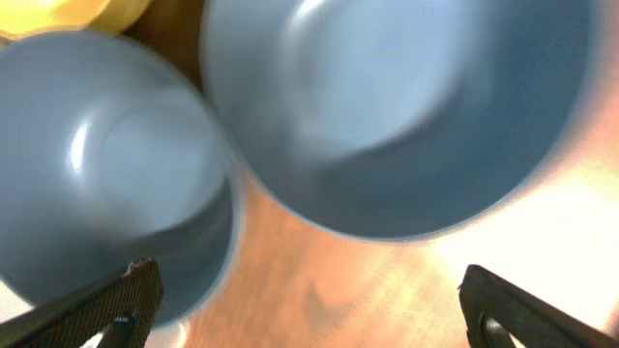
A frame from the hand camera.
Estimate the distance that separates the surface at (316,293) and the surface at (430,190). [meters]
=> 0.113 meters
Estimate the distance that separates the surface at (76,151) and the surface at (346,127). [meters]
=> 0.195 meters
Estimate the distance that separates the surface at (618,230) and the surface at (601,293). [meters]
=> 0.045 meters
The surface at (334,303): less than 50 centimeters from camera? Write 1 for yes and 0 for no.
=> 1
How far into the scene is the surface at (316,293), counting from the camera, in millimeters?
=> 231 millimeters
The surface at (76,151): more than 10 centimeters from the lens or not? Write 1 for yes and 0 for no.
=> 1
